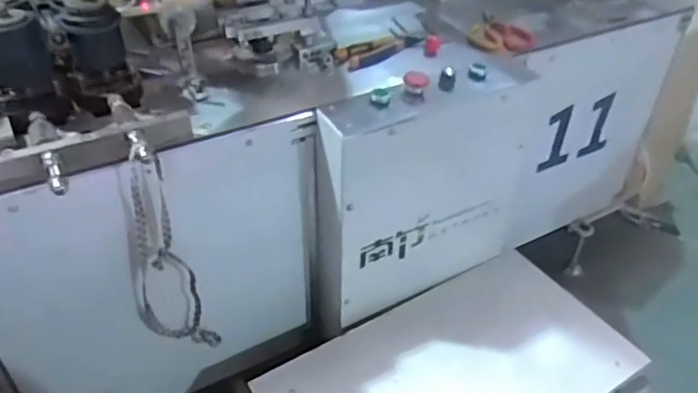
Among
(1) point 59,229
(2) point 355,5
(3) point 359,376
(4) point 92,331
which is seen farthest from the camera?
(2) point 355,5

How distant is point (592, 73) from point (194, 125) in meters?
0.751

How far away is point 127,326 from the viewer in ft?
2.779

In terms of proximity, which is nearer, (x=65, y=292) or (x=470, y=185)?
(x=65, y=292)

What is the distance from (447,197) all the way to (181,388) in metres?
0.542

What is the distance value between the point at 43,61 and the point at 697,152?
175.7 centimetres

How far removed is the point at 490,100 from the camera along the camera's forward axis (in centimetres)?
88.4

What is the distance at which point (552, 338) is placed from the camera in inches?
38.23

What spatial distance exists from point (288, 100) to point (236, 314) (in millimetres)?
359

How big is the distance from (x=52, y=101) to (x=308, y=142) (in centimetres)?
33.7

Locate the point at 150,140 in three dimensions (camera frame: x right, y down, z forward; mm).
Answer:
(-239, -67, 697)

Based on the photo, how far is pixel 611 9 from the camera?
1148mm

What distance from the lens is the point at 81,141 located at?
67.5 centimetres

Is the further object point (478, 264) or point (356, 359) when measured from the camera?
point (478, 264)

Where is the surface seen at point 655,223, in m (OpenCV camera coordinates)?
(0.836, 0.073, 1.586)

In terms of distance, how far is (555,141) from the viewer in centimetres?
115.7

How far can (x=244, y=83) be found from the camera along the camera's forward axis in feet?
2.854

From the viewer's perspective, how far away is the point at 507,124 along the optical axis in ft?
3.050

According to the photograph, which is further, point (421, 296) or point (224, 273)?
point (421, 296)

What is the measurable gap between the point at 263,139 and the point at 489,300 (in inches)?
19.73

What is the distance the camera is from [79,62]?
73.9cm

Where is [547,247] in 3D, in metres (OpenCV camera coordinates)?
(0.478, 0.123, 1.397)

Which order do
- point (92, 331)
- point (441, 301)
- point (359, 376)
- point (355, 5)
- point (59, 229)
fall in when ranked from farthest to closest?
1. point (355, 5)
2. point (441, 301)
3. point (359, 376)
4. point (92, 331)
5. point (59, 229)
